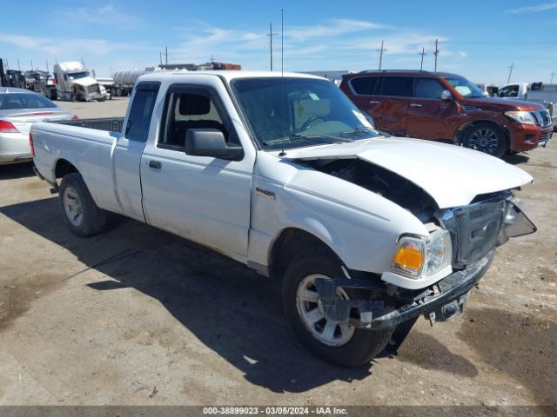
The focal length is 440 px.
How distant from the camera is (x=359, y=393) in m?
2.95

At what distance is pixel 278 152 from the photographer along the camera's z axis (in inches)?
135

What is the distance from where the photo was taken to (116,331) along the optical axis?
11.9ft

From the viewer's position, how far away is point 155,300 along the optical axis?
4.11m

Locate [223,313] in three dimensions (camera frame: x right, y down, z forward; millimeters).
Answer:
(-487, 925, 3918)

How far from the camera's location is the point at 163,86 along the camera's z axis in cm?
427

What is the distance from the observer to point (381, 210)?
2709 millimetres

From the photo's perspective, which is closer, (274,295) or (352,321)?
(352,321)

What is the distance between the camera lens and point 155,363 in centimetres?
323

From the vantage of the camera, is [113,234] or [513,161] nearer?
[113,234]

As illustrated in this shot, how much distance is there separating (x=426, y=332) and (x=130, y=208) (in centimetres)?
312

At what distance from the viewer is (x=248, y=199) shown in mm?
3438

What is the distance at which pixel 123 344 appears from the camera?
3.45 m

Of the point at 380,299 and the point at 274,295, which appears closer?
the point at 380,299

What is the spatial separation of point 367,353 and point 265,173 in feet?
4.79

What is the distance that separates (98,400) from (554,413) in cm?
290

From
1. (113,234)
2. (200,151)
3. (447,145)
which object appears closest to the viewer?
(200,151)

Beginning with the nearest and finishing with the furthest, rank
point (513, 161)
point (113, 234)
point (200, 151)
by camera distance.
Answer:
1. point (200, 151)
2. point (113, 234)
3. point (513, 161)

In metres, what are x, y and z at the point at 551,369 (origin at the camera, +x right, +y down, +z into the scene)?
(1.98, 1.17, 3.22)

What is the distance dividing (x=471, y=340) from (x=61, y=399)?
3032 mm

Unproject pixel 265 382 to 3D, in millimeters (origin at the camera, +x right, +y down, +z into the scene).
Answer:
(-87, 1196, 3045)

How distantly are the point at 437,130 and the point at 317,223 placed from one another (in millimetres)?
8489

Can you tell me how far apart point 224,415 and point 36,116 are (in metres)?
8.03
